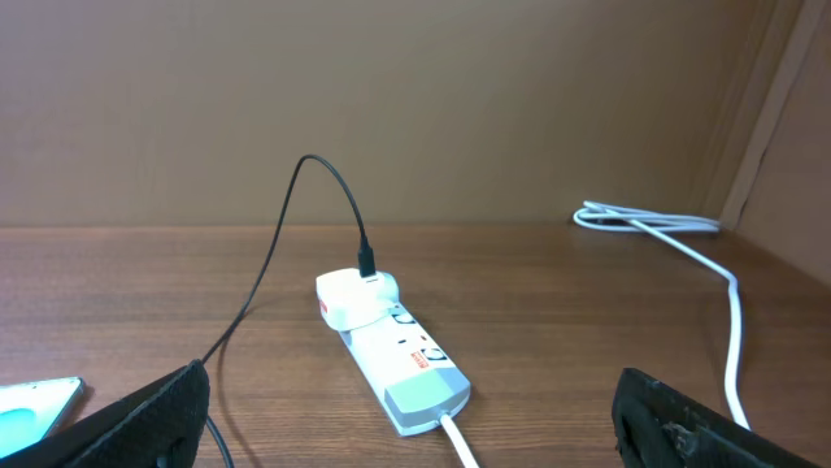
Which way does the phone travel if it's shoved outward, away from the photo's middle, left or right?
left
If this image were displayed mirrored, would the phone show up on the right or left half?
right
